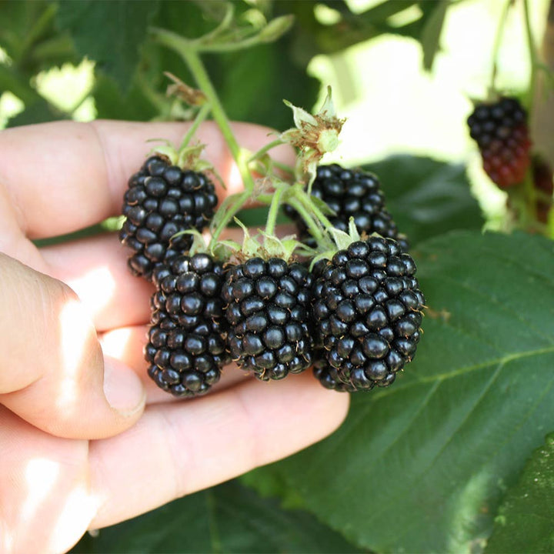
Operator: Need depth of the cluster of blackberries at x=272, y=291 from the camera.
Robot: 8.5 in
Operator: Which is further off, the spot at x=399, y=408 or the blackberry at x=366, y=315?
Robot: The spot at x=399, y=408
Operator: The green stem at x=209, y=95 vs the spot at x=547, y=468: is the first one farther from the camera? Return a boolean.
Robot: True
